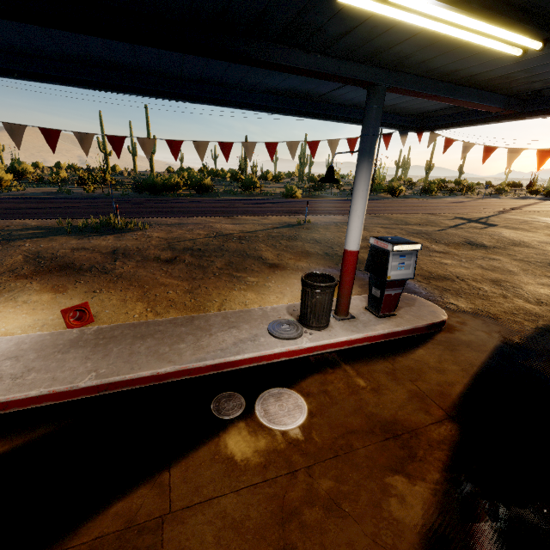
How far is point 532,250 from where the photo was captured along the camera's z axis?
37.9ft

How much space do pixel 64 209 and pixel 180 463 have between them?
16231mm

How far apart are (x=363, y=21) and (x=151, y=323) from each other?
5.04 metres

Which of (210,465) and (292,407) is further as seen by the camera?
(292,407)

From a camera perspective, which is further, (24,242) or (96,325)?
(24,242)

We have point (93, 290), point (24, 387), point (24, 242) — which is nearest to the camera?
point (24, 387)

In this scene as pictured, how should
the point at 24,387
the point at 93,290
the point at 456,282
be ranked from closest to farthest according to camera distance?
the point at 24,387 < the point at 93,290 < the point at 456,282

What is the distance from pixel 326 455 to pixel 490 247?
41.8 ft

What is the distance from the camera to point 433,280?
813cm

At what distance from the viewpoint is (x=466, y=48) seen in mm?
3244

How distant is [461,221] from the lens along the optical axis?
56.3ft

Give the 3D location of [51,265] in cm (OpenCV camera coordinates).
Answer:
(-595, -24, 731)

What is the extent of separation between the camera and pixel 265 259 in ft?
28.9

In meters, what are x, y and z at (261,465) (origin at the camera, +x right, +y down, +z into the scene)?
(-0.14, 1.95, 2.82)

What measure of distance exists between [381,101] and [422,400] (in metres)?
4.35

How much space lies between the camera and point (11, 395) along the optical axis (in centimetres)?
322

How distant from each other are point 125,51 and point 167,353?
4.38m

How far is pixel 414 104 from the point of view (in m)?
5.79

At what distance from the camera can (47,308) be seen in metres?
5.45

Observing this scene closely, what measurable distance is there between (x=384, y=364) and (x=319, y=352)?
3.45 feet

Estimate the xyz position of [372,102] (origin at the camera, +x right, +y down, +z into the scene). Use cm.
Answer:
(146, -258, 412)

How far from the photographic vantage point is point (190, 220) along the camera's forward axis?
43.5ft

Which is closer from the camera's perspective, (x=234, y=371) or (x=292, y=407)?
(x=292, y=407)
